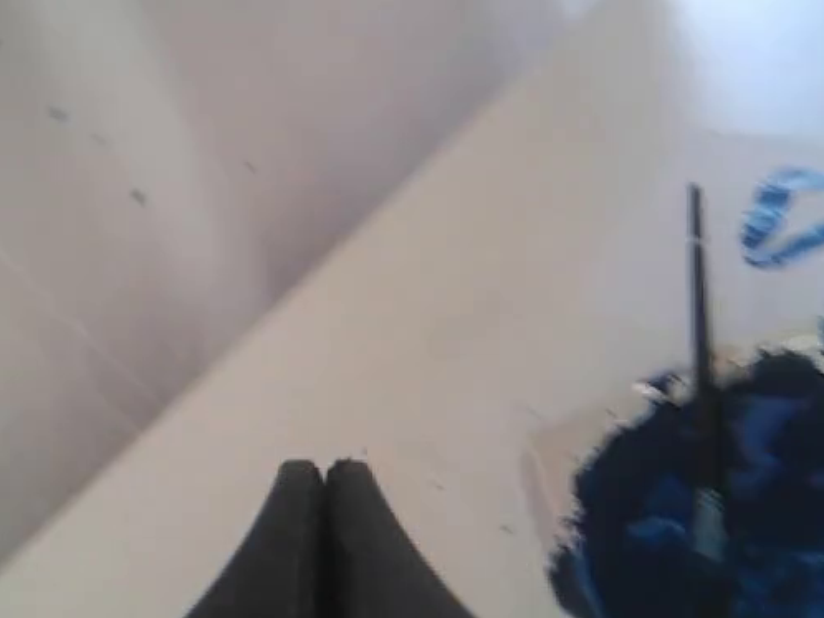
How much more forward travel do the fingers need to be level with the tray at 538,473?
To be level with the tray at 538,473, the gripper must still advance 35.4 cm.
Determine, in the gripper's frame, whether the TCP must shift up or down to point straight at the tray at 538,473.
To aim directly at the tray at 538,473, the end effector must shift, in its own frame, down.
